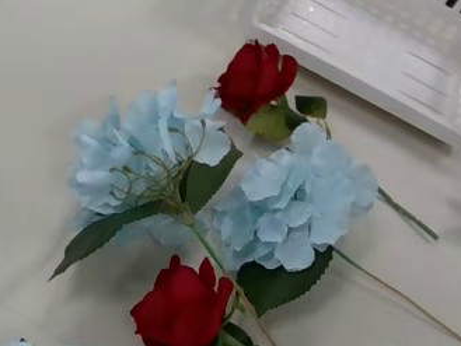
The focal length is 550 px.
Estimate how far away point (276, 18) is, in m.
0.757
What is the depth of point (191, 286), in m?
0.413
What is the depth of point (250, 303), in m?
0.470
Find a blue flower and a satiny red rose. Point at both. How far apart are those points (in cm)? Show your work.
Blue flower: at (304, 198), depth ≈ 47.4 cm
Satiny red rose: at (181, 320), depth ≈ 40.3 cm
Gap across the image ≈ 14.1 cm
Depth gap = 47.4 − 40.3 = 7.1 cm
Distance = √(gap across the image² + depth gap²) = √(14.1² + 7.1²) = 15.8 cm
